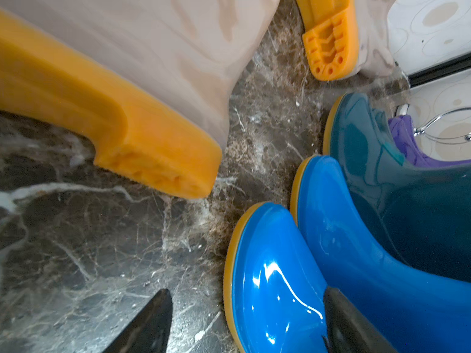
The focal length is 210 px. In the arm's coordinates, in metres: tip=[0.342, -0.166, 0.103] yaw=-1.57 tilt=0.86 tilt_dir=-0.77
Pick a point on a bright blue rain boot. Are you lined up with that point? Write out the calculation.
Bright blue rain boot: at (274, 284)
Spot straight below the gripper: (175, 260)
Error right in the image ≈ 0.065 m
Error up in the image ≈ -0.019 m
Image right, in the arm's axes = (cos(yaw), sin(yaw)) = (cos(-1.57), sin(-1.57)) = (0.001, -1.000)
Image up, in the arm's axes = (-sin(yaw), cos(yaw)) = (1.000, 0.001)
Move = error right · image right + error up · image up = 0.065 · (0.001, -1.000) + (-0.019) · (1.000, 0.001) = (-0.019, -0.065) m
New position = tip + move = (0.342, -0.166) + (-0.019, -0.065) = (0.323, -0.231) m
Length of the move = √((-0.019)² + (-0.065)²) = 0.068 m
Lined up (within 0.02 m)? 0.068 ≥ 0.02, so no
